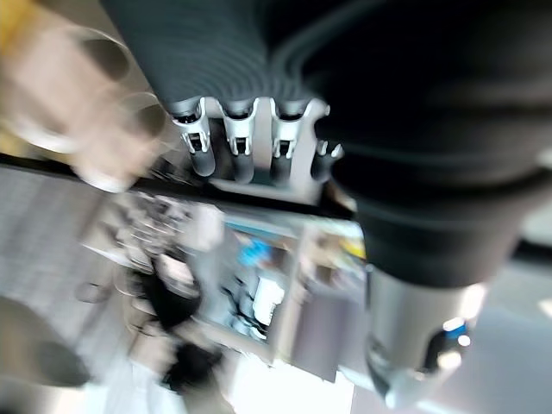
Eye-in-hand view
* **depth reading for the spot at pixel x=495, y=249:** 64 mm
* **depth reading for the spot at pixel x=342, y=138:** 61 mm
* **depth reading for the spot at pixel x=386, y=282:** 80 mm
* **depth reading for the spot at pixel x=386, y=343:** 96 mm
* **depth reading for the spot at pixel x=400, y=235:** 66 mm
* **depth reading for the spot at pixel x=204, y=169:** 174 mm
